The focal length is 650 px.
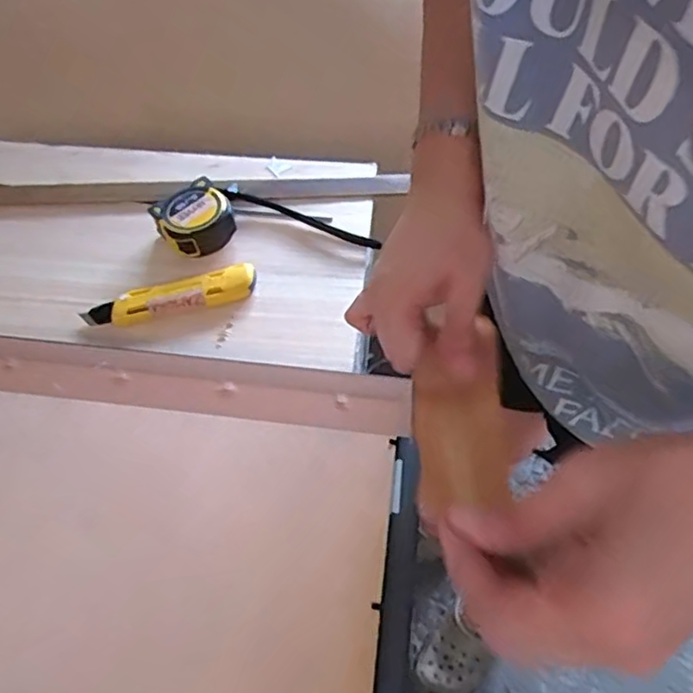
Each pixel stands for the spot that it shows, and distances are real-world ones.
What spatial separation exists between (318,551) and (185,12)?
1.175 metres

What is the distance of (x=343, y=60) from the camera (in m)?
1.486

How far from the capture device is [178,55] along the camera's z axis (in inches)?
51.47

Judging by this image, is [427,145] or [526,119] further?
[427,145]

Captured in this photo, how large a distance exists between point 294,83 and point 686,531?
1413 mm

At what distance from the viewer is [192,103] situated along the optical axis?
1.354 m

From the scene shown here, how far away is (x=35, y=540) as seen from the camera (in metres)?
0.446

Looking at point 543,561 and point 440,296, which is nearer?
point 543,561

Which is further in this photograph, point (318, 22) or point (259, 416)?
point (318, 22)

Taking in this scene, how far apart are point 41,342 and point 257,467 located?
22.7 centimetres

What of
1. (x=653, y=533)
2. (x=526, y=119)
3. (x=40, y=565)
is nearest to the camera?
(x=653, y=533)

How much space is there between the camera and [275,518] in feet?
1.539

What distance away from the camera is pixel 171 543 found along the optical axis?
0.458 meters

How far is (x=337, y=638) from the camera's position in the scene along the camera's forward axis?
0.422m

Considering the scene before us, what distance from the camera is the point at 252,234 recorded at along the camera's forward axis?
0.623 metres

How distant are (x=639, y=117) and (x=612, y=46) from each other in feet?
0.099

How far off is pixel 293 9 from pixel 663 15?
4.285ft

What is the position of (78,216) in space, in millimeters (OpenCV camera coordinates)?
(-265, -128, 644)

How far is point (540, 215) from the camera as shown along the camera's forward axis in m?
0.363

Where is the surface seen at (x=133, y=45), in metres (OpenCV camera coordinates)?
(-0.405, -0.573, 1.239)

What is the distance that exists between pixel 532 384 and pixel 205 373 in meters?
0.255

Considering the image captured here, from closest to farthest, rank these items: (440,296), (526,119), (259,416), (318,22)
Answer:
1. (526,119)
2. (440,296)
3. (259,416)
4. (318,22)

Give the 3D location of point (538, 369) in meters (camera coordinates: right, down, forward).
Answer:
(0.138, 0.016, 0.469)
